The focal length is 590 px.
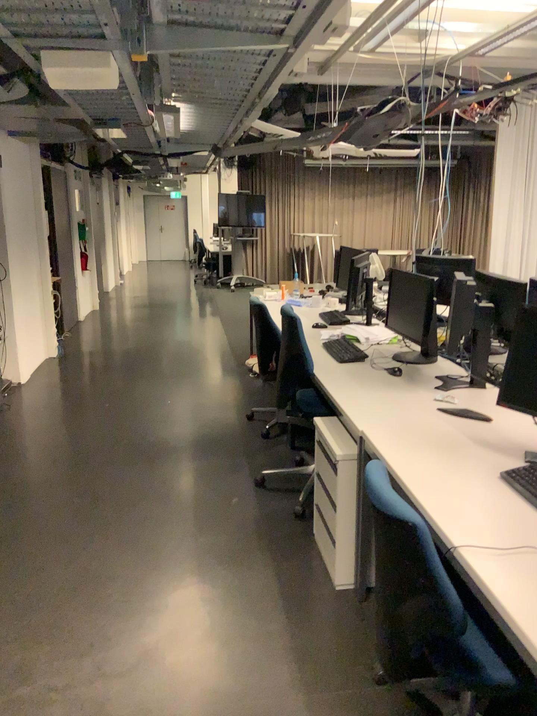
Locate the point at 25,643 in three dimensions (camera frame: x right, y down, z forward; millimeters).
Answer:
(-879, 1063, 2156)

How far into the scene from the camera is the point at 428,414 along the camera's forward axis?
242 centimetres

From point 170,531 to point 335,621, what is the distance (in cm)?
97

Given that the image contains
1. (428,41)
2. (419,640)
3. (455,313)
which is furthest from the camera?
(428,41)

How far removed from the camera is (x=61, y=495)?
3.28 meters

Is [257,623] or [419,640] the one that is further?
[257,623]

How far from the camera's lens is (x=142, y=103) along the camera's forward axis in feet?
11.4

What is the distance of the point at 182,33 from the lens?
2.04 metres

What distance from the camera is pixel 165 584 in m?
2.50

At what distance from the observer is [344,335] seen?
12.9ft

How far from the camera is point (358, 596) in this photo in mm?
2447

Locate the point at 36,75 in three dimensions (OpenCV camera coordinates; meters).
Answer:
(-0.87, -1.03, 2.23)

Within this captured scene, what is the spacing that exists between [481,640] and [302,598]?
110cm

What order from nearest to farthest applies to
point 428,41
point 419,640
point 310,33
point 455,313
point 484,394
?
point 419,640 < point 310,33 < point 484,394 < point 455,313 < point 428,41

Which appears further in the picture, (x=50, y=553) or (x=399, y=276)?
(x=399, y=276)

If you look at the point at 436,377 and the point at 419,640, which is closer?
the point at 419,640

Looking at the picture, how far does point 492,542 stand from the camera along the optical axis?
1.49 meters

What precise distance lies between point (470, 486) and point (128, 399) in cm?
361

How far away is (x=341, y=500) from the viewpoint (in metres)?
2.43

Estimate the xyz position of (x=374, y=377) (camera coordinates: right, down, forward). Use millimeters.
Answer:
(532, 136, 2945)

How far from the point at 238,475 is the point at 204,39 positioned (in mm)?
2343

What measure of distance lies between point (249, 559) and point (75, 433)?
2.00 m

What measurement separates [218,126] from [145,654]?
3103mm
